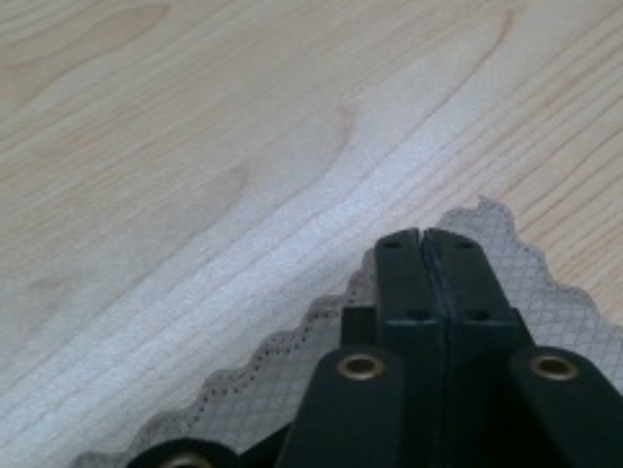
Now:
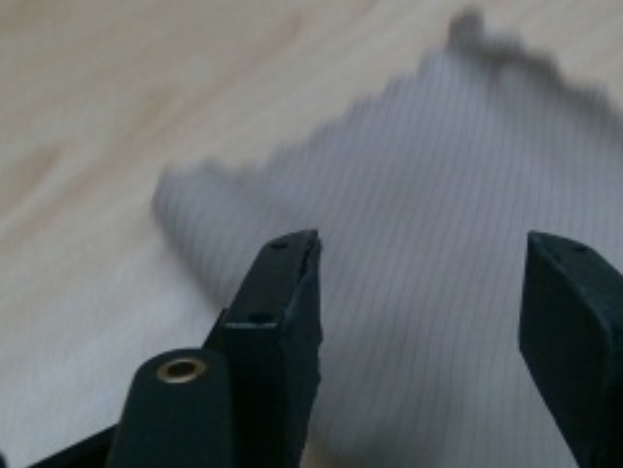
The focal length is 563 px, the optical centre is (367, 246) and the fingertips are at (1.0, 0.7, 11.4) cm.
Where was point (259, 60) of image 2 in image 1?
[193, 232]
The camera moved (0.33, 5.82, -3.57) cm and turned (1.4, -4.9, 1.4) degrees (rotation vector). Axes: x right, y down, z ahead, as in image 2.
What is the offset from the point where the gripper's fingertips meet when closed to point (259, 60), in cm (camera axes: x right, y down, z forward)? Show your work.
Same point in image 1: (193, 232)
Lens distortion: small
Without the rotation = (193, 232) rotated by (-1.4, 4.9, -1.4) degrees = (244, 250)
Parallax in y = 250 − 60 = 190 px
Pixels from centre = 250 − 246 = 4 px
Depth = (focal length × move down − pixels from centre × move ahead) / parallax = (563 × 5.82 − 4 × (-3.57)) / 190 = (3276.66 − (-14.28)) / 190 = 3290.94 / 190 = 17.3 cm
Right of the camera = (x − centre x) × depth / focal length = (259 − 367) × 17.3 / 563 = -3.3 cm
Down from the camera = (y − centre y) × depth / focal length = (60 − 246) × 17.3 / 563 = -5.7 cm
From the fingertips = (right, down, depth) − fingertips = (-3.3, -5.7, 17.3) − (1.0, 0.7, 11.4) = (-4.3, -6.4, 5.9) cm
Between the fingers? no
